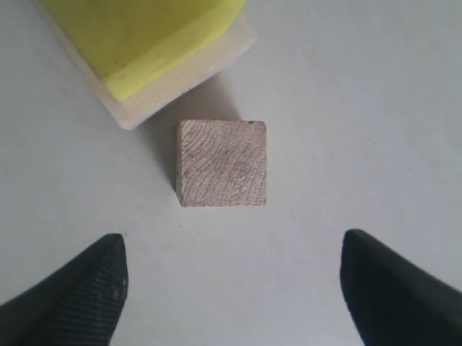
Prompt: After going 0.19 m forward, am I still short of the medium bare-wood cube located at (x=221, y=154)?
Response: No

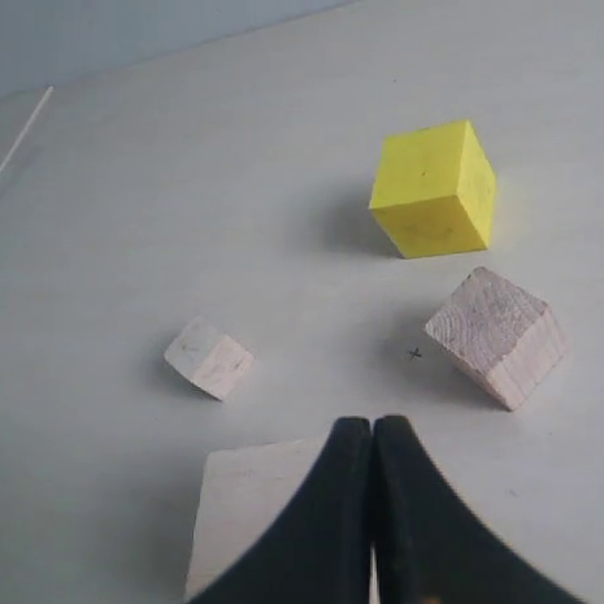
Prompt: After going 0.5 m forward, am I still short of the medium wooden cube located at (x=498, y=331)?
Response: No

